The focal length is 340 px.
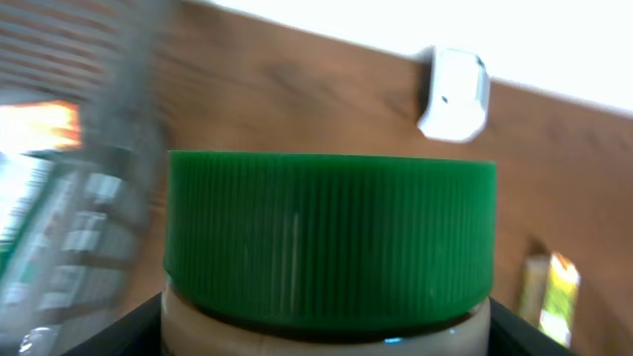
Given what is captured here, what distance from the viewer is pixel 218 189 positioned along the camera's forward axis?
0.204 feet

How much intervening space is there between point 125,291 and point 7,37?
0.381m

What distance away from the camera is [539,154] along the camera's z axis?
607mm

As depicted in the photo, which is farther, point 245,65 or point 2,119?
point 245,65

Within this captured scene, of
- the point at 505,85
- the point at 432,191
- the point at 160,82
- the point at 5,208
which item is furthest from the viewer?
the point at 505,85

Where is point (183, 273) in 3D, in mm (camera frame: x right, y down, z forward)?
(-26, 19, 66)

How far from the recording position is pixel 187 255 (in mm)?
66

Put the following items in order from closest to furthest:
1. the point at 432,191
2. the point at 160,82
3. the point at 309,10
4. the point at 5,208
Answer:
the point at 432,191 < the point at 5,208 < the point at 160,82 < the point at 309,10

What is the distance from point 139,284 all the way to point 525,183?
618 millimetres

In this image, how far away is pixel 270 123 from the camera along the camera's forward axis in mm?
510

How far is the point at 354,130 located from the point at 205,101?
233mm

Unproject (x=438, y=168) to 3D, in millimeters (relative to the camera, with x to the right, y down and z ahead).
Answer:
(22, -2, 61)

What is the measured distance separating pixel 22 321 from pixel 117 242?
0.110m

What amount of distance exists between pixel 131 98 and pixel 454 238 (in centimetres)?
51.0

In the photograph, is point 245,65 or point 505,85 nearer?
point 245,65

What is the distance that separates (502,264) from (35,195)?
638 mm

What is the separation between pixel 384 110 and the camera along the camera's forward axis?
1.846ft

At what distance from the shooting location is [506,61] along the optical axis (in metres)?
0.580

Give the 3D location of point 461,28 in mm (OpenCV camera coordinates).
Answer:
(230, -237, 527)

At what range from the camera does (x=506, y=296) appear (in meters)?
0.509

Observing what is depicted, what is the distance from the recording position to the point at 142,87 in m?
0.482

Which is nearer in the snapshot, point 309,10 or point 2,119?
point 2,119

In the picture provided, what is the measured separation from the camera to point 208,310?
0.064 metres
